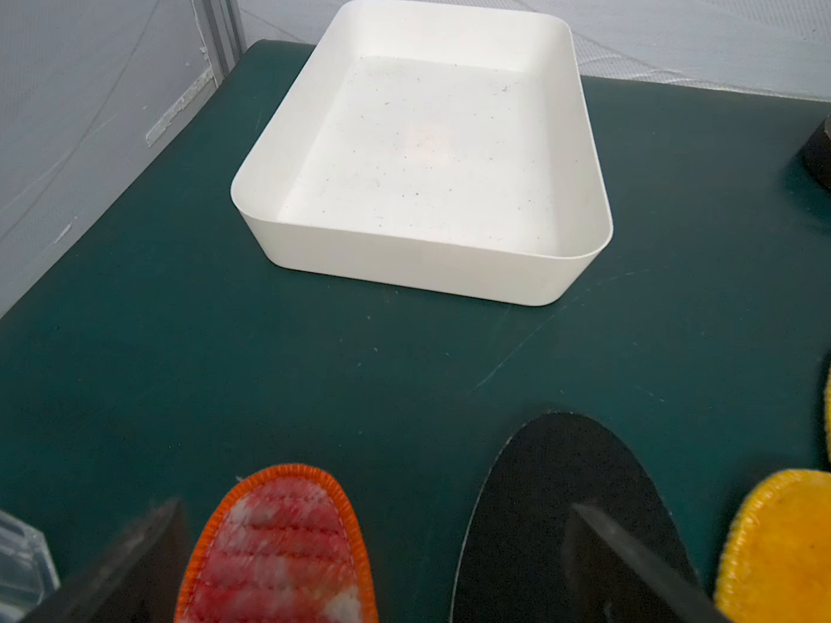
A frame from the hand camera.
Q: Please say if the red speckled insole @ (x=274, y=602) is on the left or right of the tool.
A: For the red speckled insole @ (x=274, y=602), it's left.
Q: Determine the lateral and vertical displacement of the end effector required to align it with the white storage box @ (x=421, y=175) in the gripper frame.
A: Aligning the claw with the white storage box @ (x=421, y=175) in the gripper's own frame takes 2.9 cm to the right and 4.0 cm up.
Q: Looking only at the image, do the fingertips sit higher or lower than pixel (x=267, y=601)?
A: In the image, the fingertips appear higher than pixel (x=267, y=601).
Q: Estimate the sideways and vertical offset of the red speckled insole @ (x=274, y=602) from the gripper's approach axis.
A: Move 3.4 cm to the left and 5.0 cm down.
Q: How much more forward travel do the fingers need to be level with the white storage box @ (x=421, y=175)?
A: About 21.7 cm, forward only.
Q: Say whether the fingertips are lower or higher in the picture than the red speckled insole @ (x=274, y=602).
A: In the picture, the fingertips appear higher than the red speckled insole @ (x=274, y=602).
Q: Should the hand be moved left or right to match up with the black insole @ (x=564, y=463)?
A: Easy: right.
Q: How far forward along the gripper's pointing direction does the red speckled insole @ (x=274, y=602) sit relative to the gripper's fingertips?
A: About 1.2 cm, forward only.
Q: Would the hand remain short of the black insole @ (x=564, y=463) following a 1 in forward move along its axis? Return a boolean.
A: True
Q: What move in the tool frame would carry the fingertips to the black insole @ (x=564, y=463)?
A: In the gripper's frame, the offset from the fingertips to the black insole @ (x=564, y=463) is 7.2 cm to the right, 3.3 cm down and 5.1 cm forward.
